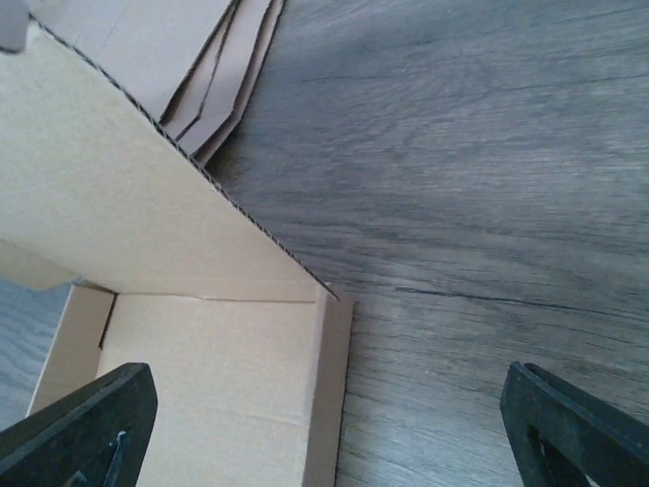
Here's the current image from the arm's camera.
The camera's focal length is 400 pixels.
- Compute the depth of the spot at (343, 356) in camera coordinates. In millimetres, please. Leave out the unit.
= 190
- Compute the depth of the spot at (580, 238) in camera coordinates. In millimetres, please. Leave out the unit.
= 165
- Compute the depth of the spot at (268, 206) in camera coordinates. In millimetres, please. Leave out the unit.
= 257
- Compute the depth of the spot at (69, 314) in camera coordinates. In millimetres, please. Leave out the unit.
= 269
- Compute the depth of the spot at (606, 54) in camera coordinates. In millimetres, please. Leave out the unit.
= 187
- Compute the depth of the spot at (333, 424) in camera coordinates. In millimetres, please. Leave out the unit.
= 179
